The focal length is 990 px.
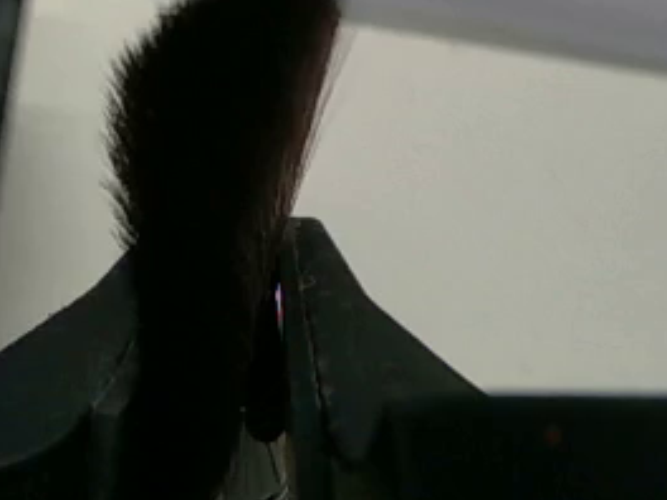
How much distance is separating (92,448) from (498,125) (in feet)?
1.847

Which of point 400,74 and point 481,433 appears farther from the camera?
point 400,74

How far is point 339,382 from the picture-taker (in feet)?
0.281

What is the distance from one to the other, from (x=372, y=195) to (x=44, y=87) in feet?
0.618

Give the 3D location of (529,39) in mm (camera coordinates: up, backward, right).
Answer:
(143, -662, 132)

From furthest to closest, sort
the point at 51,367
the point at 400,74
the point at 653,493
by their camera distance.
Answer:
the point at 400,74
the point at 51,367
the point at 653,493

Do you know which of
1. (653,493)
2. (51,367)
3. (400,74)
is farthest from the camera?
(400,74)

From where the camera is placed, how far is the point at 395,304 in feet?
1.737

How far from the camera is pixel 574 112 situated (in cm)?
63.8

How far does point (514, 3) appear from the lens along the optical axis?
674 mm

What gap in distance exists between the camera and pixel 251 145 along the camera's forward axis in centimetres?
10.2

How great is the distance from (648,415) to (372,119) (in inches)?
21.62

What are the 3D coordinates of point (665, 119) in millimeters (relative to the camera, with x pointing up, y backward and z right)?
(88, -665, 222)

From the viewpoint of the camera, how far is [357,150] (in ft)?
1.852

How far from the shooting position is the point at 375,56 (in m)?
0.600

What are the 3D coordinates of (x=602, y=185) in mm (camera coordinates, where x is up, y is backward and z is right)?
(41, -618, 166)

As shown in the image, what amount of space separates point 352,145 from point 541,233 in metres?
0.122

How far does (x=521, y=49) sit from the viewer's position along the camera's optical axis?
0.656 m

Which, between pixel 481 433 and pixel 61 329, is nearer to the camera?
pixel 481 433

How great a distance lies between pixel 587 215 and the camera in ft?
1.976

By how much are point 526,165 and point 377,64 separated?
0.358ft

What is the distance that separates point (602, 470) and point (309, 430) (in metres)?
0.044
